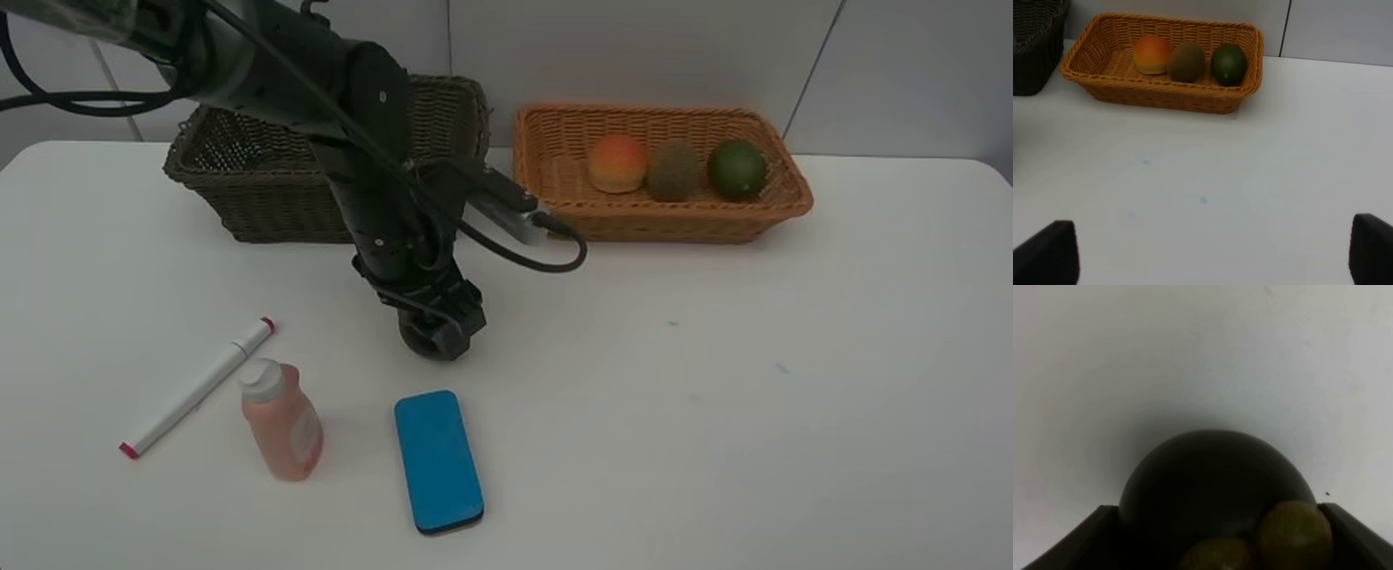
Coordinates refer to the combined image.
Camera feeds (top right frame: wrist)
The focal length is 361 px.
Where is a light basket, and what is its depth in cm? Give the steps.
Pixel: (1161, 98)
Edges: (1065, 54), (1261, 71)
Size in the image = √((1261 − 1065)² + (71 − 54)²) = 197 px
Physical size ≈ 29.8 cm
Depth = focal length × physical size ÷ size in the image = 361 × 29.8 ÷ 197 = 54.6 cm
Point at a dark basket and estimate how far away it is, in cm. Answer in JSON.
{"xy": [1034, 53], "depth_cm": 54.6}
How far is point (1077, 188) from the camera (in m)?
0.470
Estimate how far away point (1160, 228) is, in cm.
43.4
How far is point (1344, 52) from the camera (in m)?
0.667
